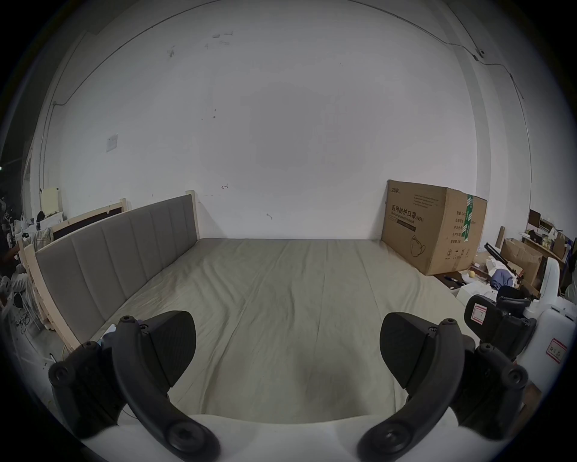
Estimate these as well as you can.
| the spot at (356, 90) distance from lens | 37.3 inches |
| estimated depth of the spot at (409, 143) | 41.7 inches |
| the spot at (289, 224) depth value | 50.2 inches |
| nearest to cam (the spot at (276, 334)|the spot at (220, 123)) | the spot at (276, 334) |
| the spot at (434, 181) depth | 45.1 inches |
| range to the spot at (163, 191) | 46.1 inches |
